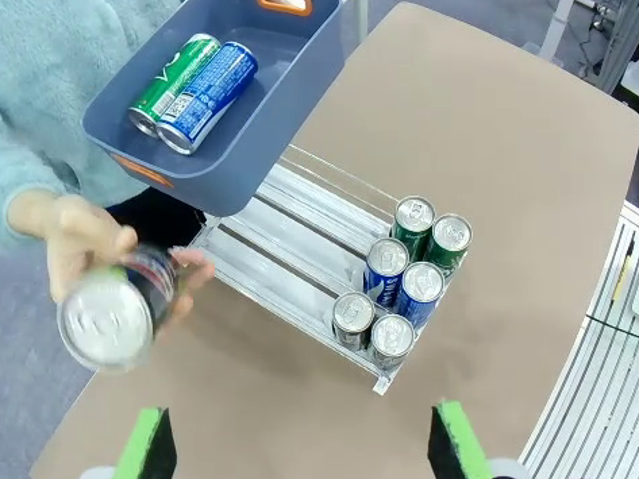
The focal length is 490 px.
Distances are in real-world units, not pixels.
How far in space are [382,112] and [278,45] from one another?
1.033 ft

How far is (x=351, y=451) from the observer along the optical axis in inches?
24.48

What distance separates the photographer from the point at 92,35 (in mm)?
546

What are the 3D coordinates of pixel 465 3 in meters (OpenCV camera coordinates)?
(0.789, -1.276, 2.332)

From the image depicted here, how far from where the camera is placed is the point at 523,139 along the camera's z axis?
0.82 m

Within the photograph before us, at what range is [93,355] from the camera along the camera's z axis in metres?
0.32

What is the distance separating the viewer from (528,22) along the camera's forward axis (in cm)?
225.9

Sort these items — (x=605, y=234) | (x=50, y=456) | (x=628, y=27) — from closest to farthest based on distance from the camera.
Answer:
(x=50, y=456) < (x=605, y=234) < (x=628, y=27)

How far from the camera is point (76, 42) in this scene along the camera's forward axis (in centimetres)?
53.5

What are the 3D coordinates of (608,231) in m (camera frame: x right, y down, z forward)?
(0.501, -0.019, 0.741)

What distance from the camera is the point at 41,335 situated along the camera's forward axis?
1633mm

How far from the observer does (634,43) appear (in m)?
1.46

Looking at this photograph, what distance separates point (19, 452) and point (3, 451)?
0.08 meters

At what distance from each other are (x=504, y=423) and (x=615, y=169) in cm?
52.0

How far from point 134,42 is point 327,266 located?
1.425 ft

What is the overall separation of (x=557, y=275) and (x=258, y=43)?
565mm

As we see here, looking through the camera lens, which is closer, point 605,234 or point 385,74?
point 605,234

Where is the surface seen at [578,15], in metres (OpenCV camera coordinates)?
(1.478, -1.288, 2.294)

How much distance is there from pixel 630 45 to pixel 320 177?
1.52 metres

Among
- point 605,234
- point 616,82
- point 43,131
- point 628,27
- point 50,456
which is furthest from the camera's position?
point 616,82

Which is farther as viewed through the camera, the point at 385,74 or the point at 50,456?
the point at 385,74

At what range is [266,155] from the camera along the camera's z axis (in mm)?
491

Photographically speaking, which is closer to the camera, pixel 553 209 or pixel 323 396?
pixel 323 396
